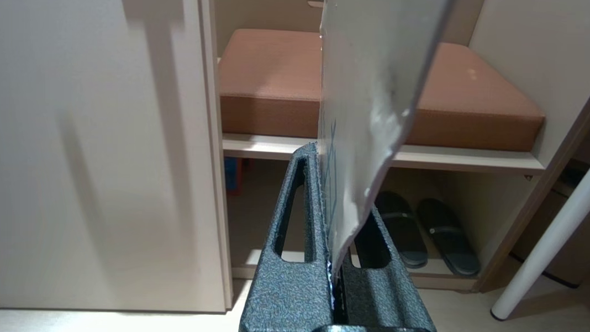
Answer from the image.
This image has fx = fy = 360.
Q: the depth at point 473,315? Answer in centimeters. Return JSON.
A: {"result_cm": 91.2}
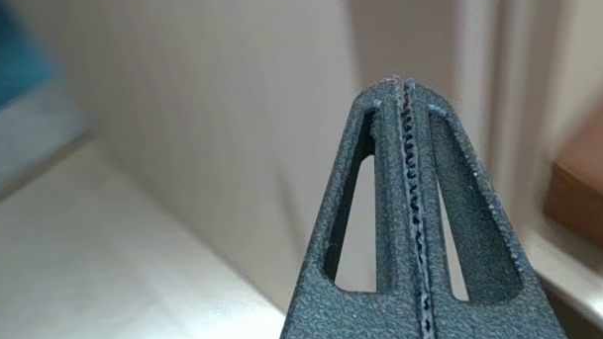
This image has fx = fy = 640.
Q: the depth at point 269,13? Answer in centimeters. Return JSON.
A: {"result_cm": 43.3}
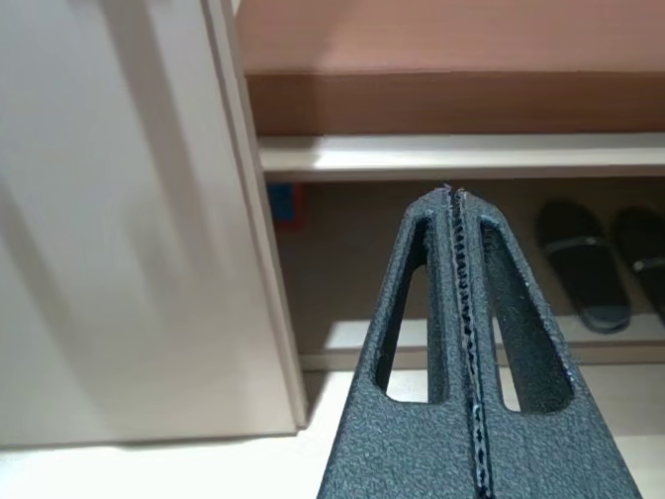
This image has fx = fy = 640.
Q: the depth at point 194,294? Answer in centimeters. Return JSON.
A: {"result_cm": 72.6}
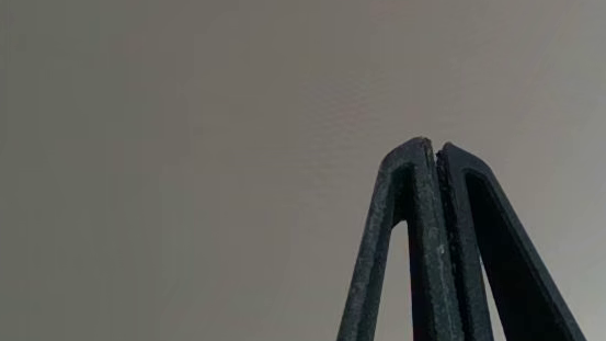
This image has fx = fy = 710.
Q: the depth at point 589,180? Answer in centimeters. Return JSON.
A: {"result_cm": 58.0}
